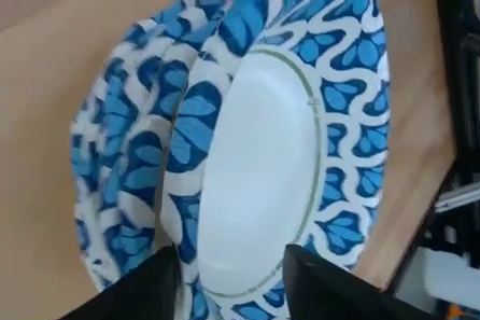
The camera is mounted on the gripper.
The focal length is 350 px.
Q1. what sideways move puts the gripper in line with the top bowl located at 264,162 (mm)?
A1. Right 32 millimetres.

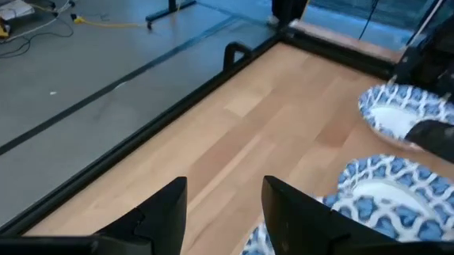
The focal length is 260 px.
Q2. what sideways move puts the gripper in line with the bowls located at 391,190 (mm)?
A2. Right 289 millimetres.

